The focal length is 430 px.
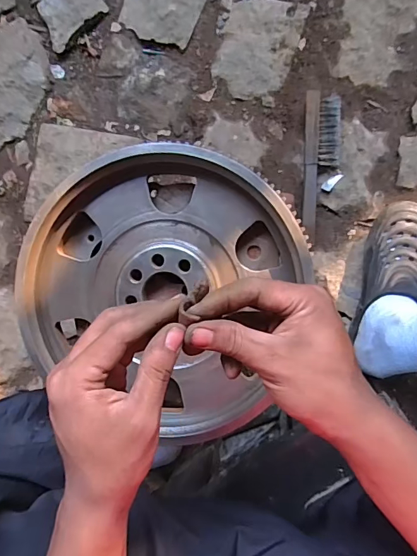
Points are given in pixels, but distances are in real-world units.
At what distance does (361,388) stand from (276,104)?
1.910ft

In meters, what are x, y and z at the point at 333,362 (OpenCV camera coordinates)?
(0.078, 0.052, 0.269)

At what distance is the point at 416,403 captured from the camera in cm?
68.4

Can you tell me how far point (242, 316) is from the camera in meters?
0.323

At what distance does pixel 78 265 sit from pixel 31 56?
52.3cm

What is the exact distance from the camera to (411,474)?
270 millimetres

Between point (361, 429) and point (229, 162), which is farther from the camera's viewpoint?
point (229, 162)

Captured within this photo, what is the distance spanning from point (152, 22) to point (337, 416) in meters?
0.720

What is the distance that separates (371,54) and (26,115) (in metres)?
0.602

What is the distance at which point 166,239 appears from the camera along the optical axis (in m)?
0.476

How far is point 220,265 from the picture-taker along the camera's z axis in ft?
1.563

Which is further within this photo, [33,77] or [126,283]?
[33,77]

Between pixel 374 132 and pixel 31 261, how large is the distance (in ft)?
1.817

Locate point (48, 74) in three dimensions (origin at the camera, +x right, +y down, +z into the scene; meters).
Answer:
(-0.291, -0.369, 0.789)

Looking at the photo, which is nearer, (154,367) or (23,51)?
(154,367)

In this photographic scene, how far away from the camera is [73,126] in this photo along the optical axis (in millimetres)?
783

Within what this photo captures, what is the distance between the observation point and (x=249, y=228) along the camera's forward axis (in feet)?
1.527

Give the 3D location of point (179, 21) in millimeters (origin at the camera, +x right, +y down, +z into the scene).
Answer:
(-50, -438, 742)

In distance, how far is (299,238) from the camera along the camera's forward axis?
435 mm

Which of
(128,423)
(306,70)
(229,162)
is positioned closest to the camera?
(128,423)

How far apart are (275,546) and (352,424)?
0.194 m

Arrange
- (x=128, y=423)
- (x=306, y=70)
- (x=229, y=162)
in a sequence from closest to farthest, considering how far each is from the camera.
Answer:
(x=128, y=423) < (x=229, y=162) < (x=306, y=70)

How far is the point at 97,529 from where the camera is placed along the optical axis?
26.4 cm
